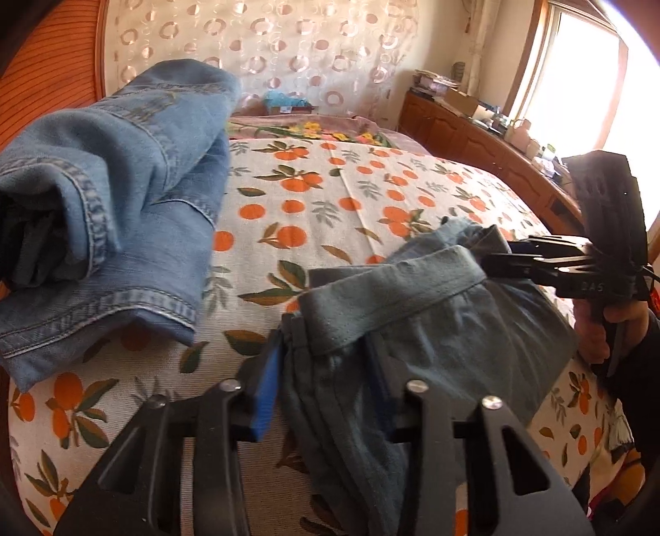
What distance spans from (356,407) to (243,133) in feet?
3.519

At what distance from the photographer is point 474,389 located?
11.2 centimetres

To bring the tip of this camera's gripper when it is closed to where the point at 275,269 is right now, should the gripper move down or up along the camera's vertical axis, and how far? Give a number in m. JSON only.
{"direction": "up", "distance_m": 0.039}

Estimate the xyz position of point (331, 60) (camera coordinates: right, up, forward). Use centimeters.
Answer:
(5.0, 157.2, 136.2)

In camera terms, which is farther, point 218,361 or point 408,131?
point 408,131

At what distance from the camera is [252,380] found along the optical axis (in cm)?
8.0

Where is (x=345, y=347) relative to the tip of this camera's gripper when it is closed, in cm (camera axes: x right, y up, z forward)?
(1.0, 0.2, -1.6)

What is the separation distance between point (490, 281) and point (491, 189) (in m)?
0.283

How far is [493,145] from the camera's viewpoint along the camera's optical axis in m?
1.142

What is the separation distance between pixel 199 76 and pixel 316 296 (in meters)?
0.239

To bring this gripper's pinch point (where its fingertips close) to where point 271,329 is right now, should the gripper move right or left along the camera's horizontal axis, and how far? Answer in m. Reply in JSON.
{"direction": "left", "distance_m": 0.027}

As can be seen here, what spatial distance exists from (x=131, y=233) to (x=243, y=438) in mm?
91

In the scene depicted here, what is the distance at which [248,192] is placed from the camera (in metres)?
0.202

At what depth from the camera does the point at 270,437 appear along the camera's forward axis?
95mm

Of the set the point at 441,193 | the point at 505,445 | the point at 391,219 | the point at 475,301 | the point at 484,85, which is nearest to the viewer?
the point at 505,445

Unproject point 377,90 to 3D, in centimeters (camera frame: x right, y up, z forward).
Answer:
(42.0, 147.9, 161.2)

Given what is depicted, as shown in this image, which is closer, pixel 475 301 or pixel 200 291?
pixel 200 291

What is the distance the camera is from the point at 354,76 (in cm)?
148.5

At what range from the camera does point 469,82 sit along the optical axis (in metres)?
1.312

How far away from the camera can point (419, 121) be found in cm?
167.2

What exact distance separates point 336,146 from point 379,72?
6.228 ft

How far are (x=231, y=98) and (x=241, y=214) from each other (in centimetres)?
11.0

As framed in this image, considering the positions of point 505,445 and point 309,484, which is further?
point 309,484

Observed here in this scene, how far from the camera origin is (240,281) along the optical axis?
0.144 meters

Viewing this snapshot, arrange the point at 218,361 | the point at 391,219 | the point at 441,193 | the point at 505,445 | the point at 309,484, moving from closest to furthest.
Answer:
1. the point at 505,445
2. the point at 309,484
3. the point at 218,361
4. the point at 391,219
5. the point at 441,193

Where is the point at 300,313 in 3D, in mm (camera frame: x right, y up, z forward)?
(-12, -18, 122)

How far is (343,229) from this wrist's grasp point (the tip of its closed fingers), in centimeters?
9.3
